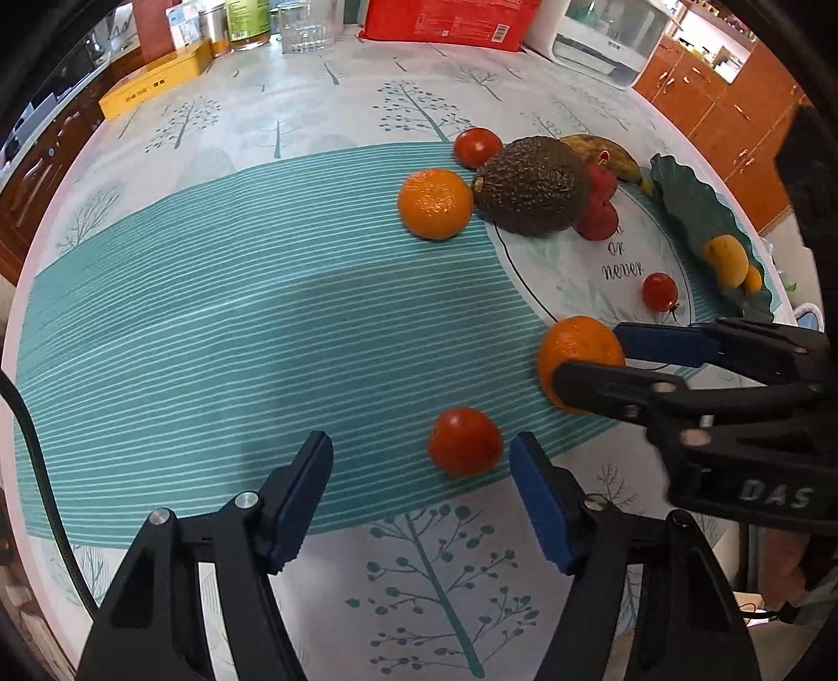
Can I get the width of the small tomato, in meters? 0.030 metres, roughly.
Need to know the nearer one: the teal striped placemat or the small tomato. The small tomato is the nearer one.
